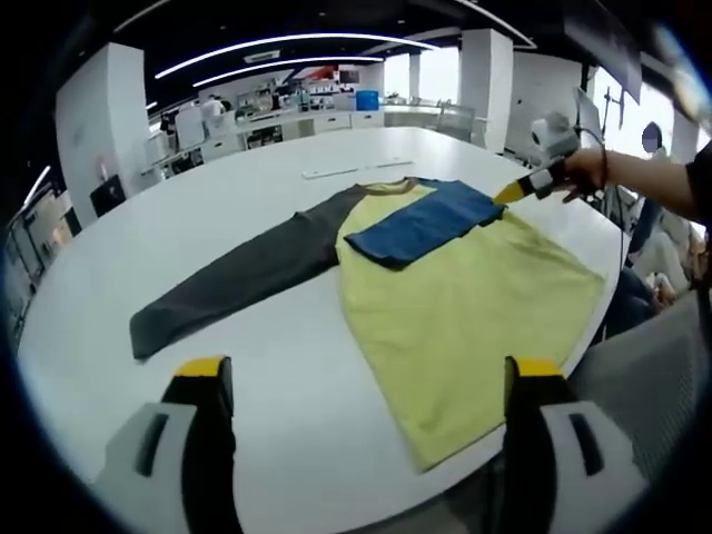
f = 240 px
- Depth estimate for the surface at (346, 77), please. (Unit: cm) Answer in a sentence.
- Seen from the camera, the surface at (346, 77) lies at a depth of 425.6 centimeters.
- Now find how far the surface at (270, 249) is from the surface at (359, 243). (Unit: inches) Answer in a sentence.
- The segment joining the surface at (359, 243) and the surface at (270, 249) has a length of 4.9 inches.
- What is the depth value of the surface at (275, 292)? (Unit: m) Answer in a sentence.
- The surface at (275, 292) lies at roughly 0.255 meters from the camera.
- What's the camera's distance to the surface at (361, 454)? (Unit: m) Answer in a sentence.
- Measured from the camera, the surface at (361, 454) is 0.128 meters away.
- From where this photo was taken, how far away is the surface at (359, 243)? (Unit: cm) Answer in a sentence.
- The camera is separated from the surface at (359, 243) by 30.5 centimeters.
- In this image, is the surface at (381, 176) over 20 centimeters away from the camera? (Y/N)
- Y
